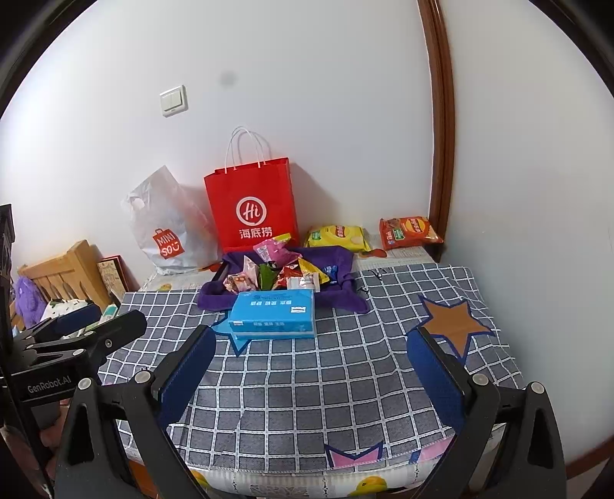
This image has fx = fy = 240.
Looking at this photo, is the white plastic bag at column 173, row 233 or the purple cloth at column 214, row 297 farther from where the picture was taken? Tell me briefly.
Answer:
The white plastic bag is further.
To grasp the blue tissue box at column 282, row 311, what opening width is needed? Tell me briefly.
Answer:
Probably around 0.090 m.
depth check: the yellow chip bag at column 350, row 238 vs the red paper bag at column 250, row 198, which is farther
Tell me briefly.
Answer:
Looks like the yellow chip bag.
